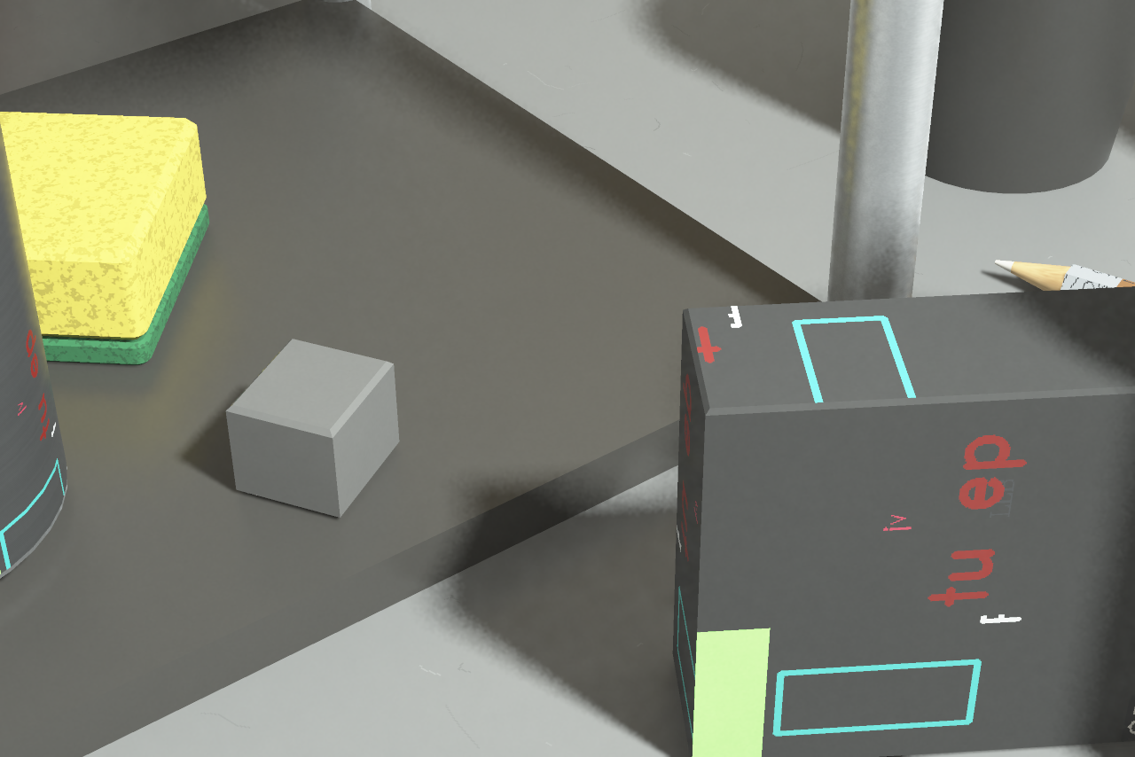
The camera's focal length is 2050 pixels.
Q1. What's farther from the viewpoint: the surface at column 786, row 663 or the surface at column 549, row 331? Answer in a sentence.
A1. In this photo, of the surface at column 786, row 663 and the surface at column 549, row 331, the more distant one is the surface at column 549, row 331.

Q2. Distance of the surface at column 894, row 518 from the lens? [inches] Answer in a sentence.
A2. The surface at column 894, row 518 appears at a camera distance of 13.0 inches.

Q3. Give me the range from the camera to the block @ column 314, row 427. [inches] Answer in a sentence.
A3. The camera sees the block @ column 314, row 427 at a depth of 15.3 inches.

Q4. what is distance of the surface at column 806, row 330 to the camera
[inches] Answer in a sentence.
A4. From the lens, the surface at column 806, row 330 is about 13.1 inches away.

Q5. Judge whether the surface at column 647, row 273 lies more than 10 inches away from the camera.
A5. Yep

Q6. In the actual world, the surface at column 647, row 273 is how far from the block @ column 314, row 427? [inches] Answer in a sentence.
A6. The segment joining the surface at column 647, row 273 and the block @ column 314, row 427 has a length of 4.3 inches.

Q7. Report the depth difference of the surface at column 651, row 45 with respect to the surface at column 781, row 274. [inches] Answer in a sentence.
A7. From the viewpoint, the surface at column 651, row 45 is farther than the surface at column 781, row 274 by approximately 3.8 inches.

Q8. How long would a straight line from the surface at column 806, row 330 to the surface at column 786, row 663 be? [inches] Answer in a sentence.
A8. The distance separating the surface at column 806, row 330 and the surface at column 786, row 663 is roughly 2.3 inches.

